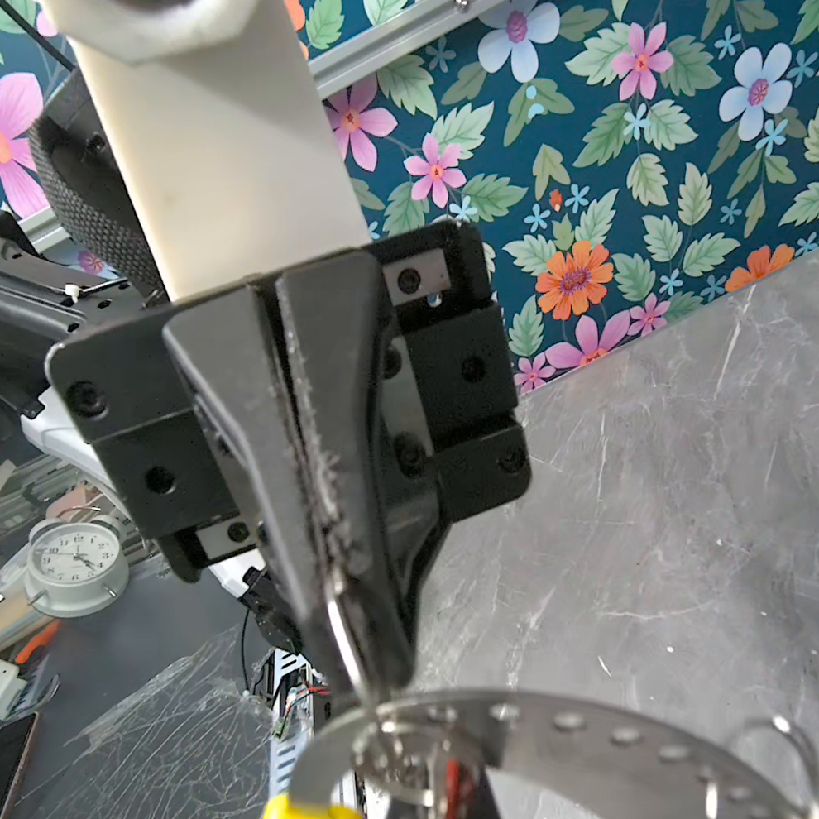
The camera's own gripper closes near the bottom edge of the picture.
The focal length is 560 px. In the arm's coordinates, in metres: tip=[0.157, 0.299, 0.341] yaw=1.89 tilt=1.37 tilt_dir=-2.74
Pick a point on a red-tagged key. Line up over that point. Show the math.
Red-tagged key: at (452, 793)
Spot straight below the gripper: (432, 791)
Gap right in the image ≈ 0.009 m
Gap up in the image ≈ -0.008 m
Image right, in the arm's axes = (cos(yaw), sin(yaw)) = (cos(1.89), sin(1.89)) = (-0.314, 0.949)
Image up, in the arm's axes = (-sin(yaw), cos(yaw)) = (-0.949, -0.314)
Move = gap right × image right + gap up × image up = 0.009 × (-0.314, 0.949) + (-0.008) × (-0.949, -0.314) = (0.005, 0.011) m
Goal = tip + move = (0.157, 0.299) + (0.005, 0.011) = (0.162, 0.310) m
Distance to move = √(0.005² + 0.011²) = 0.012 m
Already lined up (within 0.02 m)? 0.012 < 0.02, so yes
